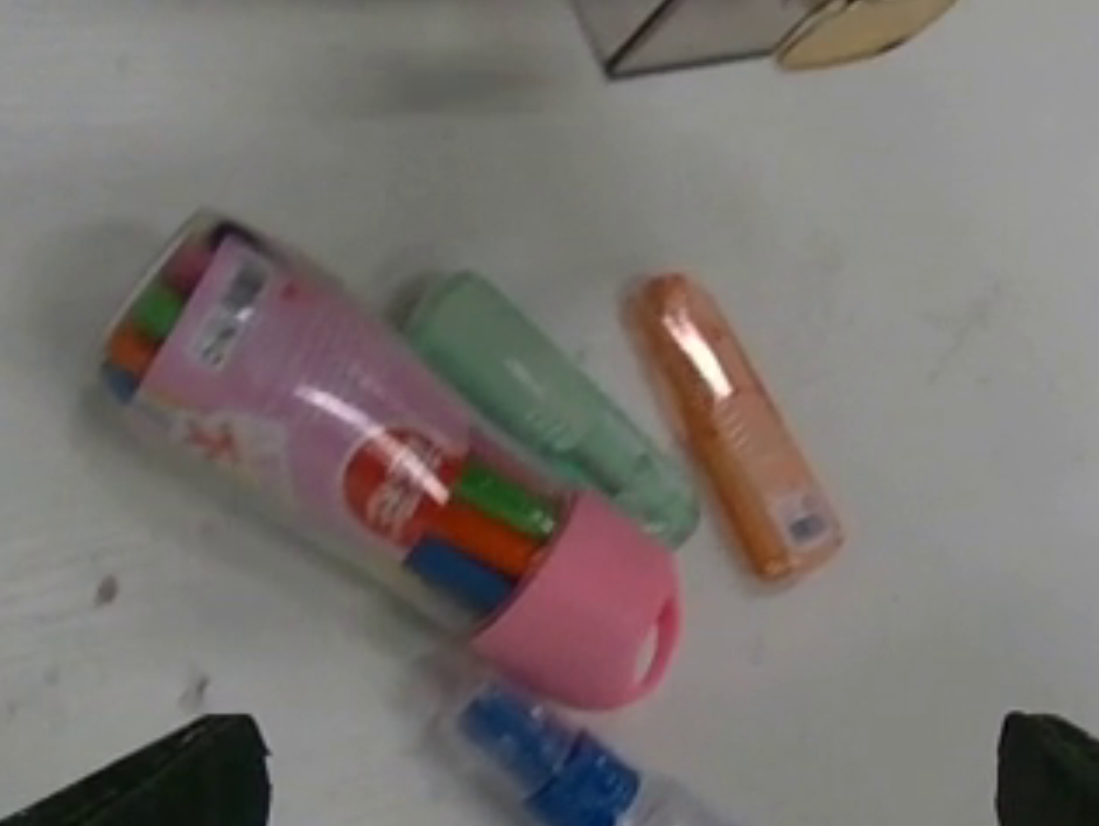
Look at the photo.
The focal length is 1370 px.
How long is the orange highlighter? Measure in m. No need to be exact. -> 0.09
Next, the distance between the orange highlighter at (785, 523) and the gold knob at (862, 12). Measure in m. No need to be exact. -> 0.13
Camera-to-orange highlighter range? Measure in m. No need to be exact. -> 0.35
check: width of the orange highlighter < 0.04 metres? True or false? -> true
